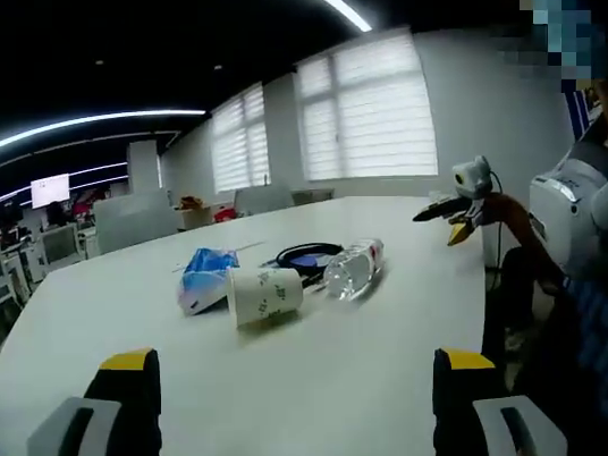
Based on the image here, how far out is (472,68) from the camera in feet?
4.90

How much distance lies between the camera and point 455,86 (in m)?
1.68

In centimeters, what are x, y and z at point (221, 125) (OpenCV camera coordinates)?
(-152.5, -192.9, 403.0)

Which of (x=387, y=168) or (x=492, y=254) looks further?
(x=387, y=168)

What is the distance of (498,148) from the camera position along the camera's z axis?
1557 mm

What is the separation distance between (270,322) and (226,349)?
6.8 cm

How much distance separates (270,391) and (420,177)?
2.40m

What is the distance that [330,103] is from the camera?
8.672ft

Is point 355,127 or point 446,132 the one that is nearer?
point 446,132

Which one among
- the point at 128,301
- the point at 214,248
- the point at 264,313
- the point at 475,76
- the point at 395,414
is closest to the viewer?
the point at 395,414

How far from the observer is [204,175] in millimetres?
4664

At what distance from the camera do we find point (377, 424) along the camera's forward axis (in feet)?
0.39

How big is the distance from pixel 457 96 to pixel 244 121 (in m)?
3.15

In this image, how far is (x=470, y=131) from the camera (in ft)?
5.61

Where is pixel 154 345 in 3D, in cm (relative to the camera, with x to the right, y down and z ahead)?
(-18.1, 13.8, 22.4)

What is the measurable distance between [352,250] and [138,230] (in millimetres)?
1123

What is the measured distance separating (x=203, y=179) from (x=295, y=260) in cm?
485.3

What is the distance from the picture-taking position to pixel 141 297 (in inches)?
14.10

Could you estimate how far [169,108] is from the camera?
11.418ft

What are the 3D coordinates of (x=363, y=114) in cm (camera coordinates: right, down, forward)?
(65.8, -127.9, 242.2)

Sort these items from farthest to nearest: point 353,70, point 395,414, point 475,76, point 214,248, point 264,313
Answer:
1. point 353,70
2. point 475,76
3. point 214,248
4. point 264,313
5. point 395,414

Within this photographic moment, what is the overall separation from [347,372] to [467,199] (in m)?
0.39

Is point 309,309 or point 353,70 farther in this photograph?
point 353,70
